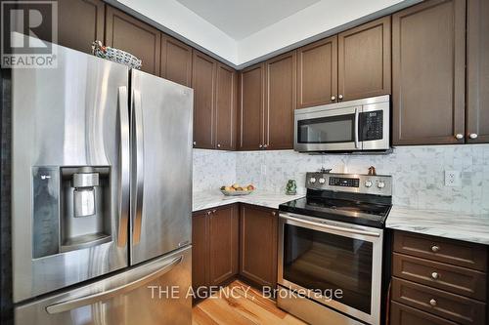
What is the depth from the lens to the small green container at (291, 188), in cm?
234.0
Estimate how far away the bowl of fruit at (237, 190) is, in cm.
229.7
